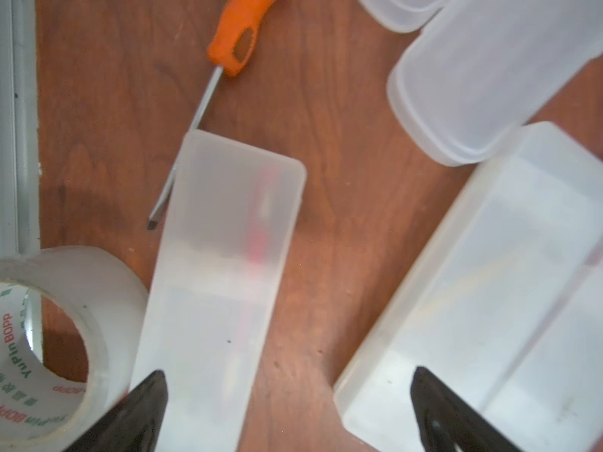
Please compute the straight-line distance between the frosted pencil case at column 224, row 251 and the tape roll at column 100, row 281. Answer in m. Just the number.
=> 0.075
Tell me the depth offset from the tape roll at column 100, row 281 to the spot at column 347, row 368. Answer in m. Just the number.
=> 0.029
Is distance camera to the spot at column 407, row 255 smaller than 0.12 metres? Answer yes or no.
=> No
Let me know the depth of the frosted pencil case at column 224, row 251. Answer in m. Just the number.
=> 0.142
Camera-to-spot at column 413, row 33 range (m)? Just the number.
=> 0.162
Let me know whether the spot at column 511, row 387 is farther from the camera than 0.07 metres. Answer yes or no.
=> Yes
